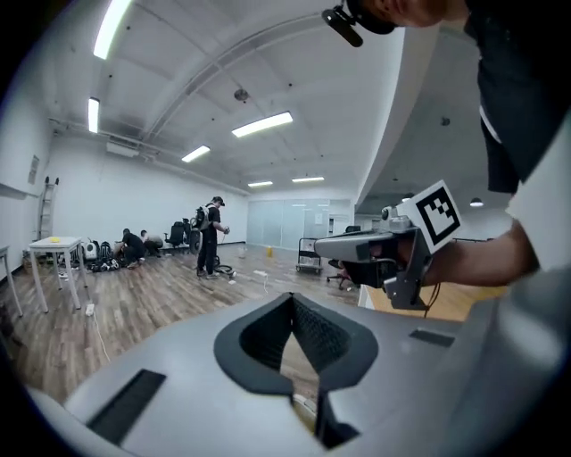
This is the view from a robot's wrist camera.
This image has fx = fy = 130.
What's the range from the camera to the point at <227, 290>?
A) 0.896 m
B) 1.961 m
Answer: B)
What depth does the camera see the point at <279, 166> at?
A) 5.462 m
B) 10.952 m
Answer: A)
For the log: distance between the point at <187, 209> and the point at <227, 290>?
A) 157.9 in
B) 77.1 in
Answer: A)
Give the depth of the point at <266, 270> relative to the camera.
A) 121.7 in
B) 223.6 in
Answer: A)
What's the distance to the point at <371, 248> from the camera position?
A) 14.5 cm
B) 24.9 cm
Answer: A)
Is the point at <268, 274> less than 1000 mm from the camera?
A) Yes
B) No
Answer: B)
